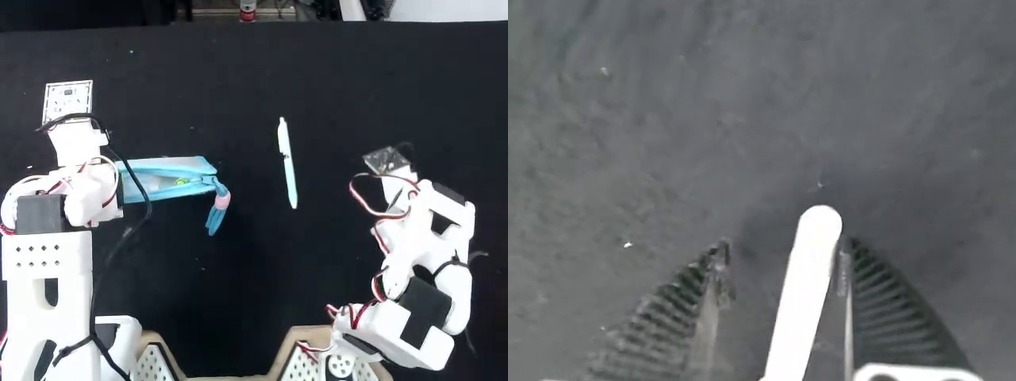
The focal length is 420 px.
I'd like the distance from the camera to the spot at (664, 61). Answer in millimeters. Digits only.

107

At what distance from the camera does the spot at (535, 315) appear (millimeters)? Digits only.

143

How far into the scene is the spot at (975, 304), counting from the camera (millimeters)? Digits only.

139

How far does the spot at (664, 61) sit from the spot at (1006, 54) (millimeters)? Digits only.

85

depth of the spot at (909, 77)
Answer in millimeters. Digits only.

107

